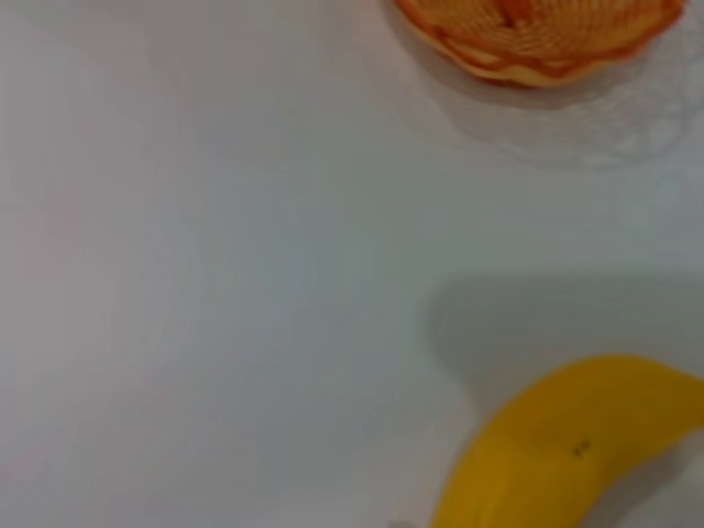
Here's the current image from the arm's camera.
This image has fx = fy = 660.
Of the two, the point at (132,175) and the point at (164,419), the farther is the point at (132,175).
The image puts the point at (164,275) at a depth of twenty-three centimetres.
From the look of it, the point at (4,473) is twenty-one centimetres from the camera.
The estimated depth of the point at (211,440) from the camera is twenty-one centimetres.
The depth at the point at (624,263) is twenty-three centimetres.
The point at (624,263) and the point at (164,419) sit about sixteen centimetres from each other.
